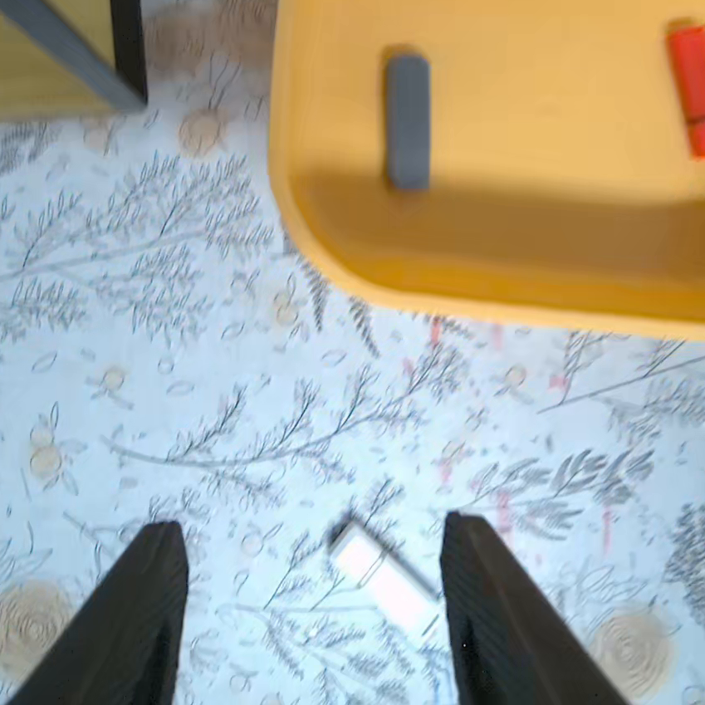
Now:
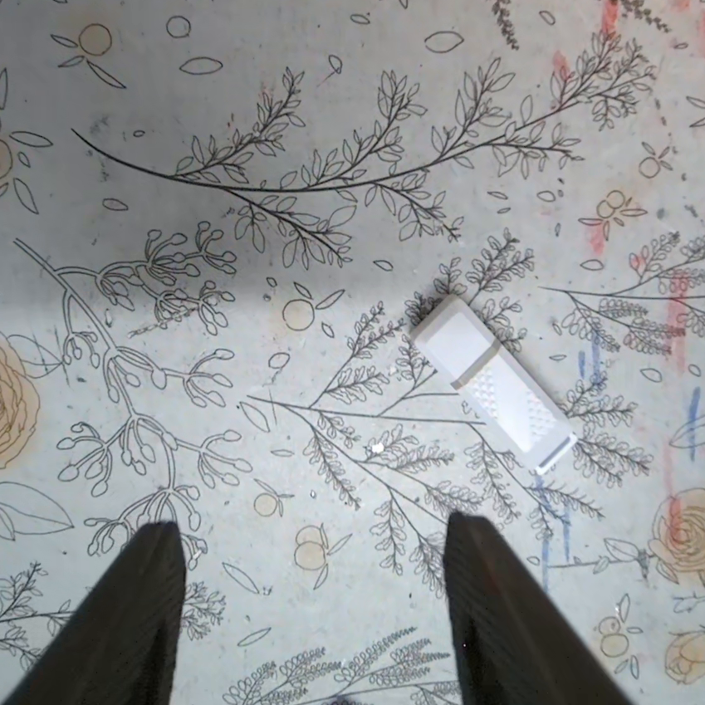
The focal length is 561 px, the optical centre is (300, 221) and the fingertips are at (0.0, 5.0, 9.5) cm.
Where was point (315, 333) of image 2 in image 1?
[264, 556]
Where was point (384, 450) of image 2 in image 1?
[317, 634]
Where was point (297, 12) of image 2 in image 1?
[239, 349]
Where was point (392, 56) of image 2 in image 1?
[301, 370]
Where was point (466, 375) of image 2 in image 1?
[367, 574]
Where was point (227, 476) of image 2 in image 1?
[210, 664]
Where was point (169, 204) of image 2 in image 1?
[164, 478]
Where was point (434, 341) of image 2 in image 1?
[344, 554]
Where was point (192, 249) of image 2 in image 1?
[180, 507]
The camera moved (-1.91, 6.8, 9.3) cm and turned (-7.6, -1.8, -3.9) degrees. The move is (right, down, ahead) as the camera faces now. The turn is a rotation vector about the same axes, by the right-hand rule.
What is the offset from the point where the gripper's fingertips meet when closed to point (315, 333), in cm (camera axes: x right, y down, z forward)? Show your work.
Match in image 1: (264, 556)
Lens distortion: small, but non-square pixels can throw off triangulation
Depth ~ 15.7 cm
Right of the camera ~ 0.4 cm
Down from the camera ~ 2.9 cm
Offset = (right, down, depth) - fingertips = (0.4, 2.9, 15.7) - (0.0, 5.0, 9.5) = (0.4, -2.1, 6.2) cm
If I closed now, would that point be between the fingertips? no
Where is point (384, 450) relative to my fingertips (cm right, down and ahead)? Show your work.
Match in image 1: (317, 634)
Lens distortion: small, but non-square pixels can throw off triangulation
Depth ~ 16.2 cm
Right of the camera ~ 2.4 cm
Down from the camera ~ 6.2 cm
Offset = (right, down, depth) - fingertips = (2.4, 6.2, 16.2) - (0.0, 5.0, 9.5) = (2.4, 1.2, 6.7) cm
If I closed now, would that point be between the fingertips? no
